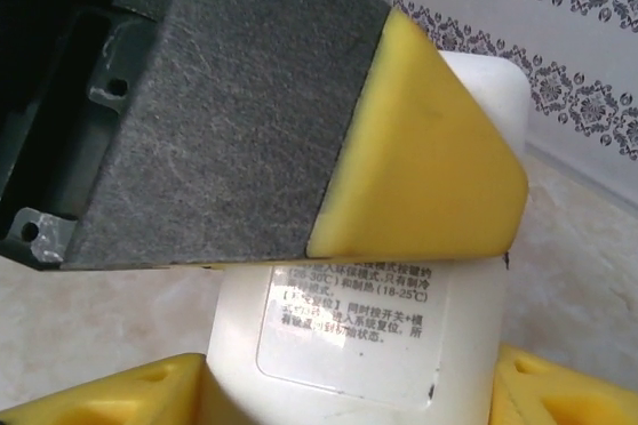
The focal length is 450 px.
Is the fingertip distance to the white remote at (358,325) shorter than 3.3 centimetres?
Yes.

